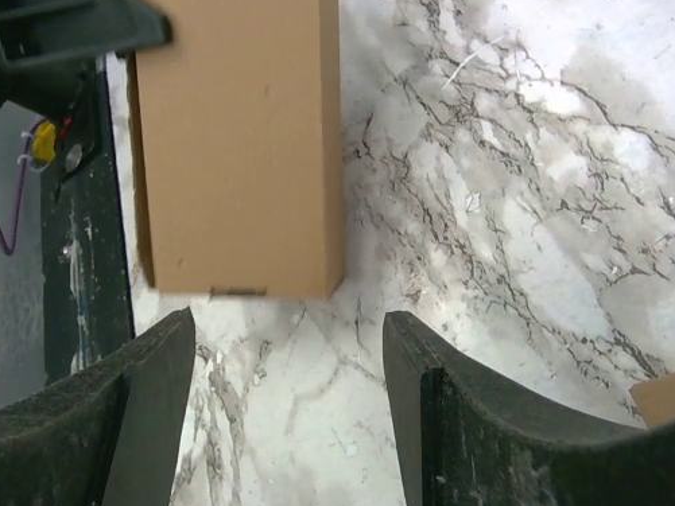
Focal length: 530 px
**I'd like to know the distance between the point at (78, 443) and the point at (582, 279). Give it in centimeters. Format: JSON**
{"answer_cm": 21.4}

**camera to the point at (422, 490) distance pls
Give it in centimeters. Format: JSON**
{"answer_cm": 10.4}

**Give me the direct distance from the point at (480, 261) to the point at (61, 481). Give it in centimeters. Format: JSON**
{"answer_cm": 22.1}

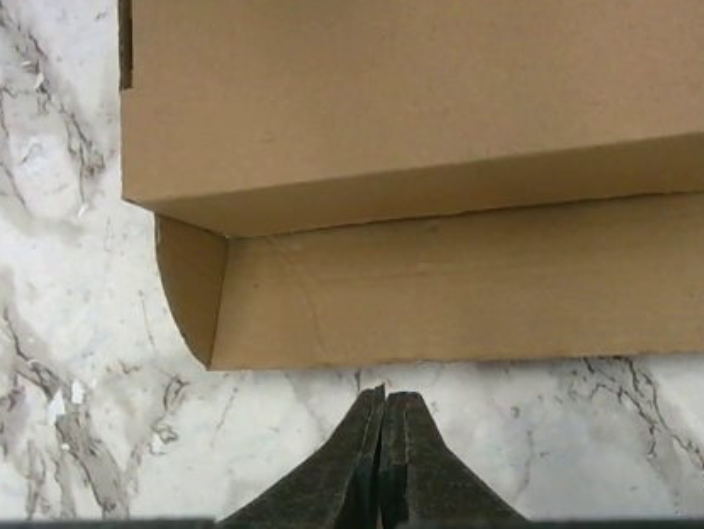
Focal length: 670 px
**I'd like to know the distance between the point at (552, 200) and the point at (465, 143). Give it in centimeters. Format: JSON**
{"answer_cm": 4.3}

**camera to the point at (419, 487) distance pls
Give it in centimeters. Format: JSON**
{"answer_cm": 8.7}

**Give me the direct distance from the point at (343, 177) to the point at (433, 439). Give it in centimeters. Format: JSON**
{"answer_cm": 7.9}

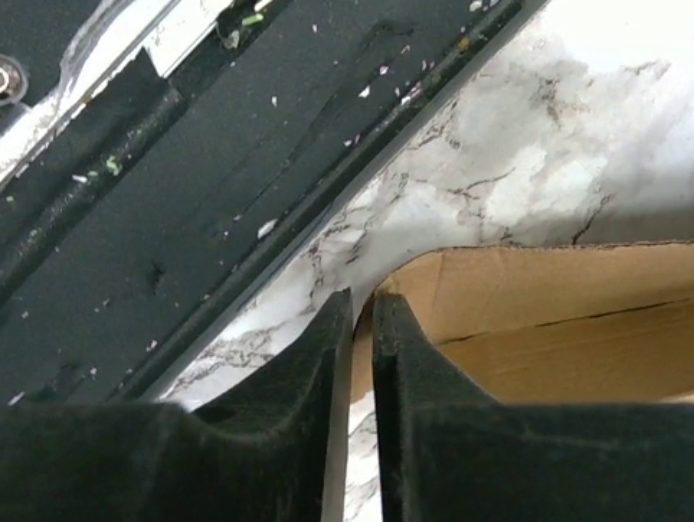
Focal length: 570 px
**I'd like to know the distance between the point at (533, 316) and the point at (127, 390). Give it in centimeters. Format: JSON**
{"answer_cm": 12.4}

**camera to the point at (385, 9) distance pls
Give it in centimeters. Format: JSON**
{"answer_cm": 15.1}

**Give me the direct distance from the point at (228, 304) to the point at (124, 255). Give it in centimeters. Format: JSON**
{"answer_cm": 3.2}

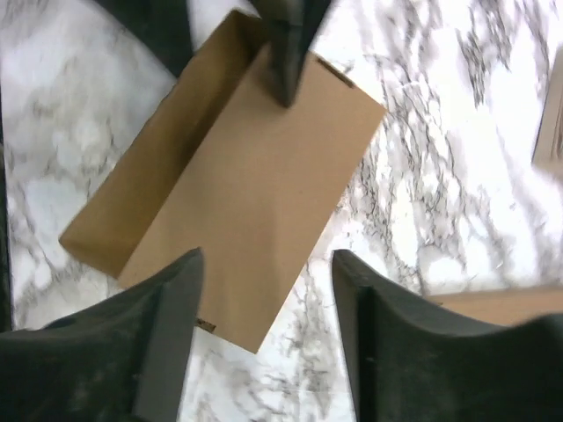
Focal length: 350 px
**I'd like to know the distance between the point at (508, 300) and the point at (130, 167). Give it in centimeters. Format: JSON**
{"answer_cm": 32.2}

**camera to the point at (135, 122) distance pls
Give it in centimeters. Format: JSON**
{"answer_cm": 23.7}

**Give me the direct distance from the point at (135, 122) to the point at (346, 117). Give it in centimeters. Format: JSON**
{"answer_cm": 14.3}

